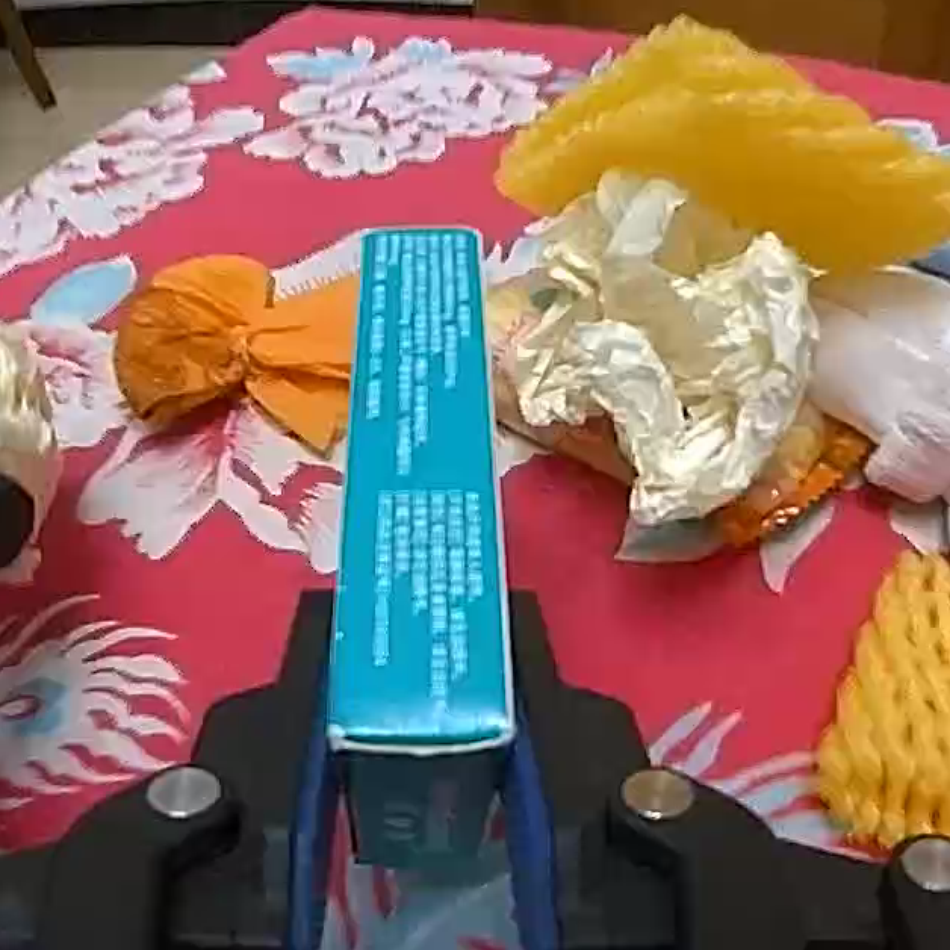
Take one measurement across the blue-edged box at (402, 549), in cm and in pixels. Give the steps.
Physical size ≈ 1.8 cm
Edge pixels: (341, 549), (501, 549)
Apparent size = 501 - 341 = 160 px
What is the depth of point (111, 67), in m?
2.02
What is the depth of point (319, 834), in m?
0.08
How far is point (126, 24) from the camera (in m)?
2.08
